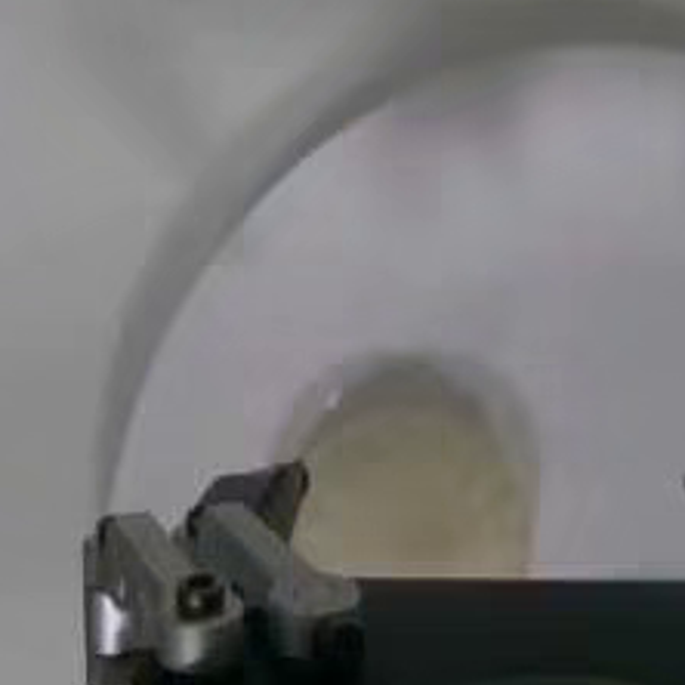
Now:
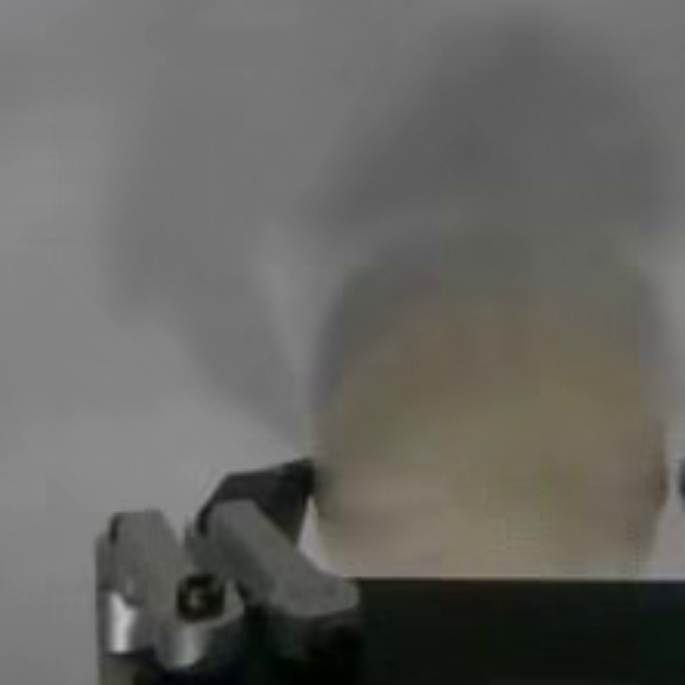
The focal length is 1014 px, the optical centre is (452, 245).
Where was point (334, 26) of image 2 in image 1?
[489, 435]
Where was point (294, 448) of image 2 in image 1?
out of view
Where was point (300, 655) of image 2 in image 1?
on the gripper
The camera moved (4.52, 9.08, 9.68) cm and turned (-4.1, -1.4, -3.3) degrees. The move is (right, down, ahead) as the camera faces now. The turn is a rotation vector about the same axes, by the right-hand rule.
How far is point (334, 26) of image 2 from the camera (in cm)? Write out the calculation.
Same point in image 1: (489, 435)
Lens distortion: small
With the camera's turn undone = (489, 435) rotated by (4.1, 1.4, 3.3) degrees = (504, 363)
Shift in y = 363 − 26 = 337 px
Pixels from centre = 363 − 245 = 118 px
Depth = (focal length × move down − pixels from centre × move ahead) ÷ shift = (1014 × 9.08 − 118 × 9.68) ÷ 337 = (9207.12 − 1142.24) ÷ 337 = 8064.88 ÷ 337 = 23.9 cm
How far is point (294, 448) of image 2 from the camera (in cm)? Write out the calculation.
Same point in image 1: out of view, so can't triangulate
Depth by eye ≈ 24.3 cm
